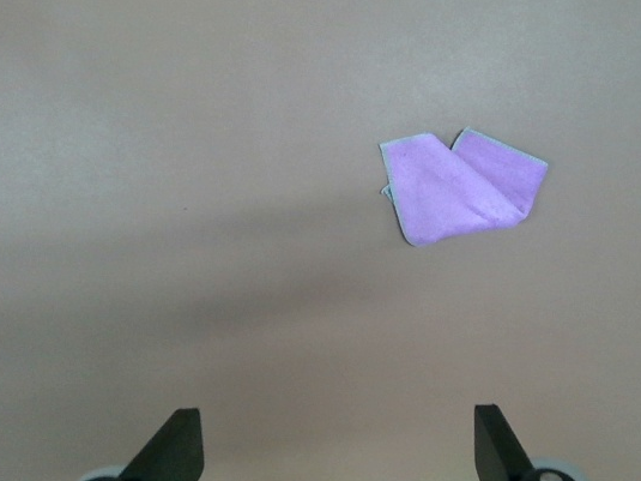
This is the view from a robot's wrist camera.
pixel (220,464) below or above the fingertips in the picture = below
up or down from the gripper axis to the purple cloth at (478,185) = up
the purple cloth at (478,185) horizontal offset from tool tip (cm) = right: 14.5
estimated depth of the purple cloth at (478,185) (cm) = 56.2
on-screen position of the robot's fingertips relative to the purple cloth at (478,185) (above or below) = below
